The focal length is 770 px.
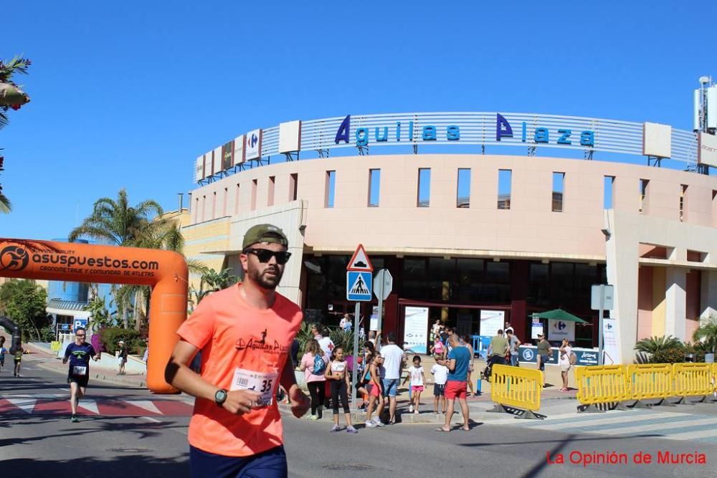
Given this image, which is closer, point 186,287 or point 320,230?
point 186,287

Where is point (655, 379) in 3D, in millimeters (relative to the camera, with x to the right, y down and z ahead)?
(6945, 3284, 17969)

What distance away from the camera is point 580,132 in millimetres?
34500

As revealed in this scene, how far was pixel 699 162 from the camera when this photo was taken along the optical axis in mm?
36406

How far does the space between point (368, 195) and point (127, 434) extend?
24254mm

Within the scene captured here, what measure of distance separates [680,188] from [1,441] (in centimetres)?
3230

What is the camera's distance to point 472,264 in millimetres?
35000

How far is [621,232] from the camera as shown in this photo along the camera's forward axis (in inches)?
1217

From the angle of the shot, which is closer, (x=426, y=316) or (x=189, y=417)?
(x=189, y=417)

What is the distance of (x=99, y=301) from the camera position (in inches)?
1880

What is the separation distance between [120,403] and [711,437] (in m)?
11.9

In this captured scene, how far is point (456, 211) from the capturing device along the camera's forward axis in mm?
33781

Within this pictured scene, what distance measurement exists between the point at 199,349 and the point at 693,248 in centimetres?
3359

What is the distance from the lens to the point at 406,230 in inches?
1342

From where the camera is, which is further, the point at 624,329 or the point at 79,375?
the point at 624,329

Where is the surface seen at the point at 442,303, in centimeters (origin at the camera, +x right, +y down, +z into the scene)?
(381, 294, 3506)

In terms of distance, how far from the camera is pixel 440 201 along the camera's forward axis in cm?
3400

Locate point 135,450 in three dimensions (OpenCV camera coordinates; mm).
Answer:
(-2947, 2800, 10180)

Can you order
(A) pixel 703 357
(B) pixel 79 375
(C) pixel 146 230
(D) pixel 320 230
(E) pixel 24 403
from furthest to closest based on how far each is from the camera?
(C) pixel 146 230
(D) pixel 320 230
(A) pixel 703 357
(E) pixel 24 403
(B) pixel 79 375

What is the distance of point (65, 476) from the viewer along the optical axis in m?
8.26

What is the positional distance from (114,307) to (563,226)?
157 ft

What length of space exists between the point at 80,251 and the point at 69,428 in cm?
560

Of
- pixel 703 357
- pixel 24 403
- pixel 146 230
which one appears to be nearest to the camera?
pixel 24 403
